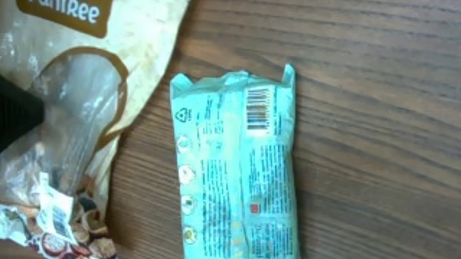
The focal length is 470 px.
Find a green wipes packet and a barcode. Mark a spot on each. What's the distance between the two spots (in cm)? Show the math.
Green wipes packet: at (234, 118), depth: about 27.3 cm
Barcode: at (260, 94), depth: about 26.8 cm
Difference across the image: about 2.0 cm
Depth difference = 27.3 - 26.8 = 0.5 cm
Total distance = sqrt(difference across the image^2 + depth difference^2) = sqrt(2.0^2 + 0.5^2) = 2.1 cm
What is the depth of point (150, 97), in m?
0.314
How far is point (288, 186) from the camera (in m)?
0.274
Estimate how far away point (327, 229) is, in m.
0.293
